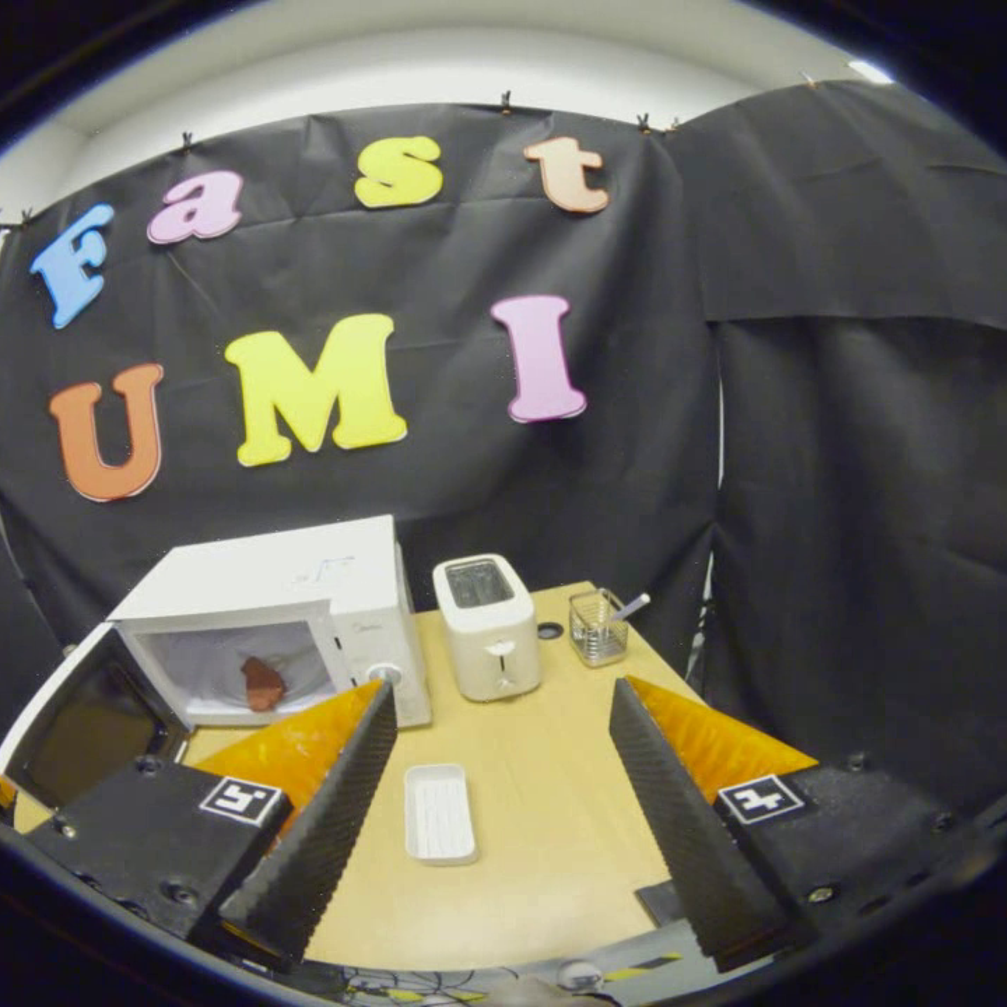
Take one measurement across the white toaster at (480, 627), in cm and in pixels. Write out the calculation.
Physical span ~ 12.1 cm
Edges: (448, 635), (535, 615)
Span in pixels = sqrt((535 - 448)**2 + (635 - 615)**2) = 89 px
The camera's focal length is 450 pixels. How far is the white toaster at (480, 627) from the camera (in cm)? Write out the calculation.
Depth = focal length * physical span / span in pixels = 450 * 12.1 / 89 = 61.2 cm
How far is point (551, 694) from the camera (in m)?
0.614
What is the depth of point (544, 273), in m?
0.843
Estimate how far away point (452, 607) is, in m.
0.615
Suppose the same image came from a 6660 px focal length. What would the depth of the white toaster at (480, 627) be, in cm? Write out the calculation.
Depth = focal length * physical span / span in pixels = 6660 * 12.1 / 89 = 905.5 cm
